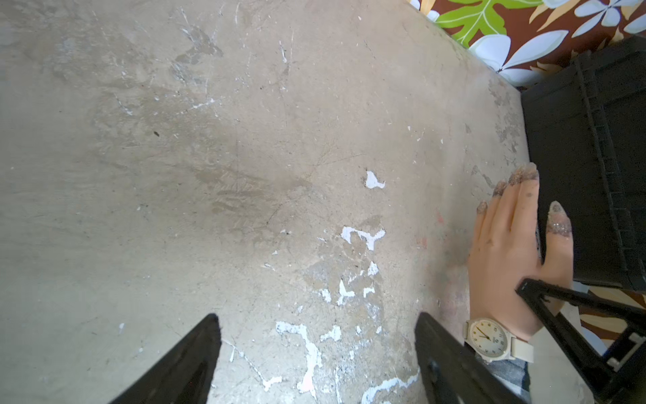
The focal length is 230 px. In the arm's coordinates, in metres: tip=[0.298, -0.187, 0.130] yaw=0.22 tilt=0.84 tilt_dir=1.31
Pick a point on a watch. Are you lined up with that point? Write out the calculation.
Watch: pixel (487, 337)
Spot straight below the gripper: (258, 293)
Error right in the image ~ 0.194 m
Error up in the image ~ -0.039 m
Image right, in the arm's axes = (cos(yaw), sin(yaw)) = (cos(0.22), sin(0.22)) = (0.976, 0.218)
Image up, in the arm's axes = (-sin(yaw), cos(yaw)) = (-0.218, 0.976)
Move = error right * image right + error up * image up = 0.194 * (0.976, 0.218) + (-0.039) * (-0.218, 0.976) = (0.198, 0.004) m
Goal = tip + move = (0.298, -0.187) + (0.198, 0.004) = (0.496, -0.183) m
Distance to move = sqrt(0.198**2 + 0.004**2) = 0.198 m
Lined up (within 0.02 m)? 0.198 >= 0.02, so no
